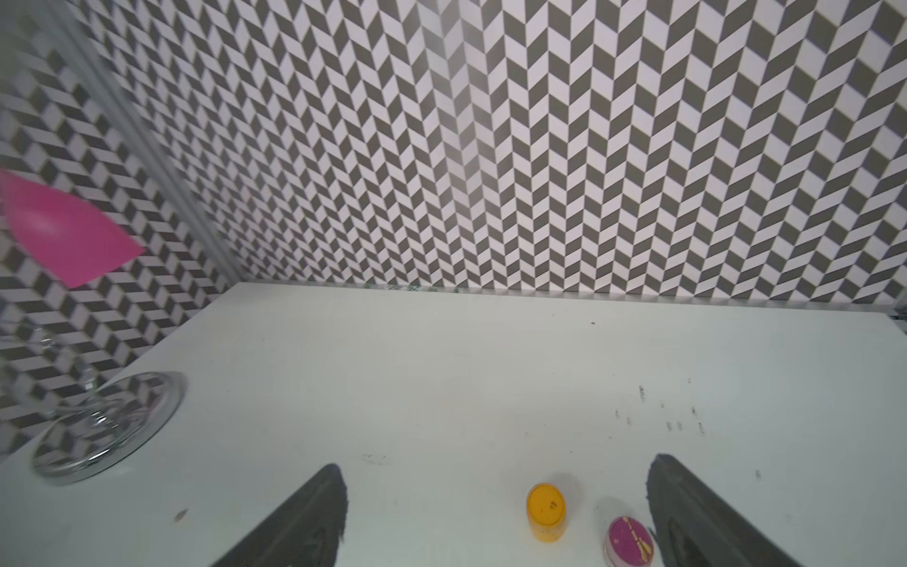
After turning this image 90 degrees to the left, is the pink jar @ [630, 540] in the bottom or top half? top
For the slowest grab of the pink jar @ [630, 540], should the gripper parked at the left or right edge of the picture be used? left
